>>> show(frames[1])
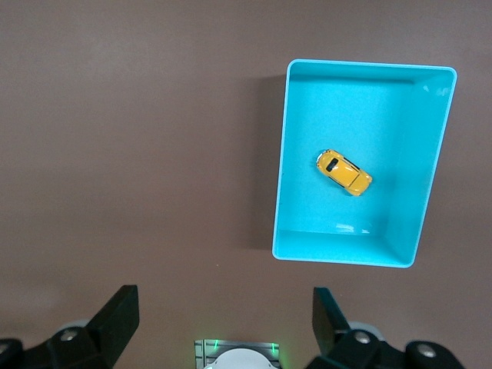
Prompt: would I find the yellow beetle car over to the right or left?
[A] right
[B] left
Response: [A] right

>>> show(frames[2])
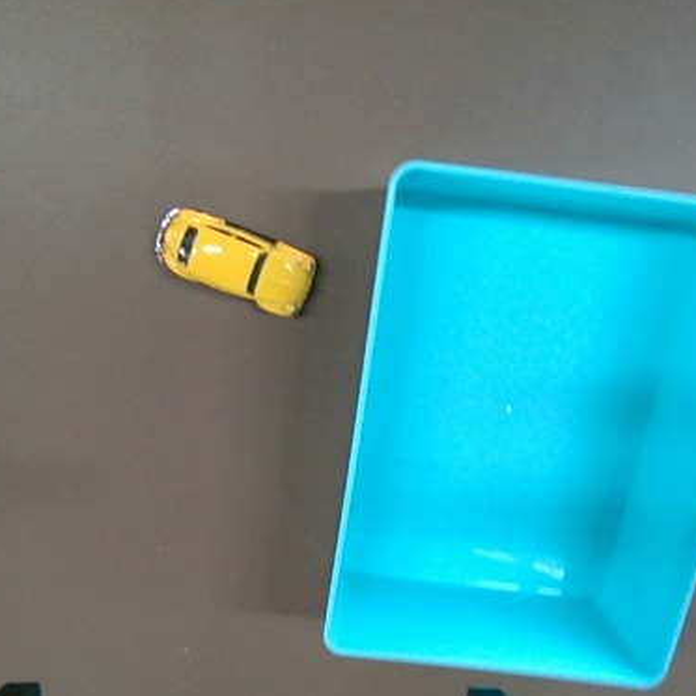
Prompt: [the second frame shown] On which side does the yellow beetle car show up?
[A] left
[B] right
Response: [A] left

